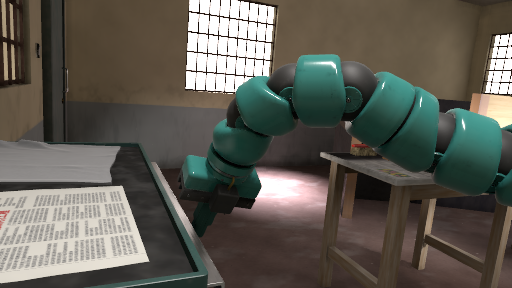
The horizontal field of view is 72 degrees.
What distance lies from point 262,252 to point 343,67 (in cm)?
221.4

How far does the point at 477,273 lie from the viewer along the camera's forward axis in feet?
7.868

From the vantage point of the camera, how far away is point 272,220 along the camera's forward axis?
304.4 cm

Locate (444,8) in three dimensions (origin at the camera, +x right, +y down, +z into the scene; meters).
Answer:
(3.110, -2.235, 5.800)

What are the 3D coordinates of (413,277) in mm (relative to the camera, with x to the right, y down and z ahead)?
(1020, 864, 2276)

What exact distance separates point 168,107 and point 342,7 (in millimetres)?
2858

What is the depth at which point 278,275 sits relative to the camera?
2.168 metres

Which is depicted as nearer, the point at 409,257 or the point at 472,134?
the point at 472,134

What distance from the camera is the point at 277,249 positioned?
8.240 feet

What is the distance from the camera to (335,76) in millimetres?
386

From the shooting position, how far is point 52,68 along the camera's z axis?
236.7cm

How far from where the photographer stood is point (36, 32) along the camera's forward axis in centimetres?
211.0

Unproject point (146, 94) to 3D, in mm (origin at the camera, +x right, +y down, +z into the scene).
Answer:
(-1315, -595, 4222)

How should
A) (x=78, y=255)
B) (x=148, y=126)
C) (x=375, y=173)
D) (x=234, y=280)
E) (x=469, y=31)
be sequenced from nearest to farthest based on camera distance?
(x=78, y=255) < (x=375, y=173) < (x=234, y=280) < (x=148, y=126) < (x=469, y=31)

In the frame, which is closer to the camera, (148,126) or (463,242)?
(463,242)

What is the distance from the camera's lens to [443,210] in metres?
3.699

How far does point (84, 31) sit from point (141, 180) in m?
3.844

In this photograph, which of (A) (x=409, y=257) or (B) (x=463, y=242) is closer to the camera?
(A) (x=409, y=257)

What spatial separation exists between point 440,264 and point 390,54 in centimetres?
388.9

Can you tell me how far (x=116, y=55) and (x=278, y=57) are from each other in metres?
2.065

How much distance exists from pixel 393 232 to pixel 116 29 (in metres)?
3.660

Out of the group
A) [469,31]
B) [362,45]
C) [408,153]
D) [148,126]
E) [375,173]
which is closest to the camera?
[408,153]

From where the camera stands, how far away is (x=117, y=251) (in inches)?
14.83
